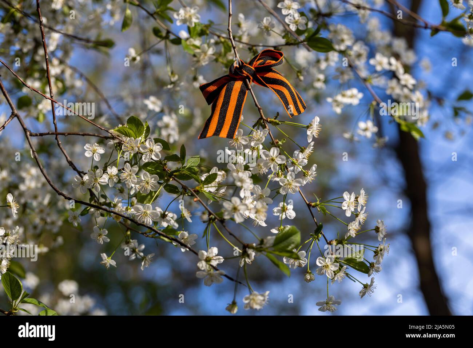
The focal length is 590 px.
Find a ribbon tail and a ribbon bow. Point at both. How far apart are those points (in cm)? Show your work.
Ribbon tail: pixel (226, 111), depth ≈ 60.1 cm
Ribbon bow: pixel (237, 91), depth ≈ 61.5 cm
Gap in the image plane ≈ 2.4 cm
Depth gap = 61.5 − 60.1 = 1.4 cm
Total distance = √(gap in the image plane² + depth gap²) = √(2.4² + 1.4²) = 2.8 cm
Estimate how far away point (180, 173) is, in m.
0.601
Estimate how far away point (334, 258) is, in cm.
58.1
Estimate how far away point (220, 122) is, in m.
0.597
